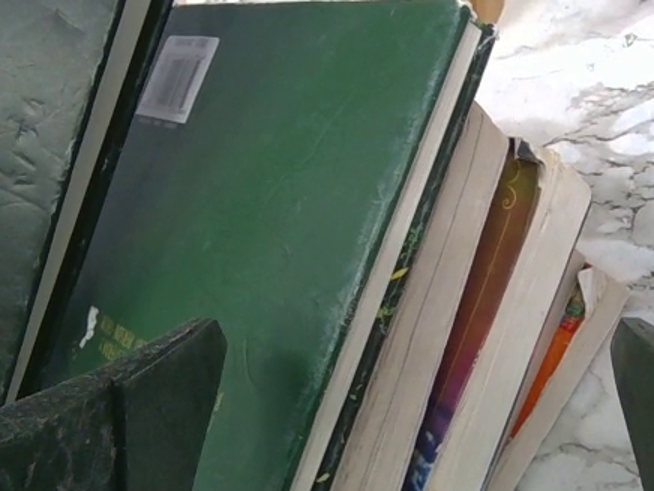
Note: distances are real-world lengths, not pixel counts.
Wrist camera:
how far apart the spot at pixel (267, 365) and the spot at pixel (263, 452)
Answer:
2.1 cm.
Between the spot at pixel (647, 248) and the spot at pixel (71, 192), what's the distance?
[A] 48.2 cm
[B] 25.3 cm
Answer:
B
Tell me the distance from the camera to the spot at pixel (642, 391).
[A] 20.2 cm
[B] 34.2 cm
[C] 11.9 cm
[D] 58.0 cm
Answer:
C
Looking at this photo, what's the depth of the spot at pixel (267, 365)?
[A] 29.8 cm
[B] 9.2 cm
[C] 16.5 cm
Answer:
C
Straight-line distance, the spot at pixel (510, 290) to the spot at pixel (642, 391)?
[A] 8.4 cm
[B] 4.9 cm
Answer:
A
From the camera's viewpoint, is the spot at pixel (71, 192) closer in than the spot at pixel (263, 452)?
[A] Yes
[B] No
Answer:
B
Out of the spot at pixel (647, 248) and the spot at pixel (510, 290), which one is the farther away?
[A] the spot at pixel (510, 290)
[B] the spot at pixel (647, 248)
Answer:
B
